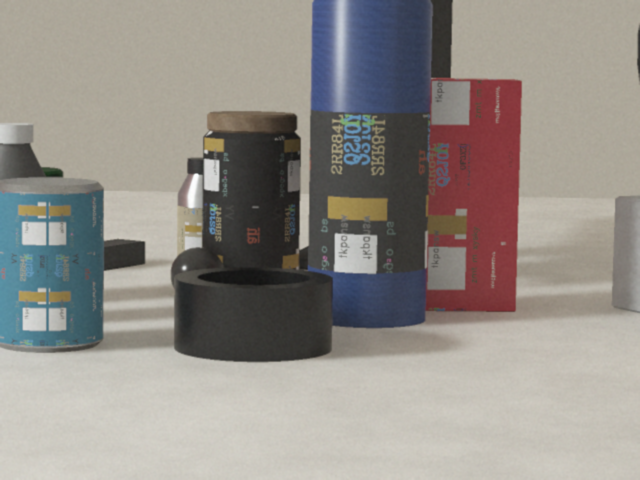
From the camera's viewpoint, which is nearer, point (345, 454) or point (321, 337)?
point (345, 454)

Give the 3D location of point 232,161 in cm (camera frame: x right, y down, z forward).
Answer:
(-7.0, -6.3, 150.4)

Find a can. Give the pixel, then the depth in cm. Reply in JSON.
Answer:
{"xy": [51, 264], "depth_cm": 121.4}

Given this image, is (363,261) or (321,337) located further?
(363,261)

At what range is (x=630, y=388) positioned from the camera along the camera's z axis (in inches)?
44.66

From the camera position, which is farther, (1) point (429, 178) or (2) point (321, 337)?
(1) point (429, 178)

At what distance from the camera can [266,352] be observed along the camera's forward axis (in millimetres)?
1202

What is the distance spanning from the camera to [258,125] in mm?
1502

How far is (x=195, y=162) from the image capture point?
1607 mm

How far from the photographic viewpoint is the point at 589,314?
1429 millimetres

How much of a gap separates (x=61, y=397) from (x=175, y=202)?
1207 millimetres

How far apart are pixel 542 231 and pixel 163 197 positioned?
0.55 m

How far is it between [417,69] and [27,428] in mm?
468

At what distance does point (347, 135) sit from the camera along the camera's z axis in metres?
1.33

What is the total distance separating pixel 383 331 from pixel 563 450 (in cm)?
38.1

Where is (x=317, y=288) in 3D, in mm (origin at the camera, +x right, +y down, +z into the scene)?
(-2, 32, 1218)

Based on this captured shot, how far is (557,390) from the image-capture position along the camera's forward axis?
1.12 metres

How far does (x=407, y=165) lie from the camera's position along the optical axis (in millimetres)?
1341
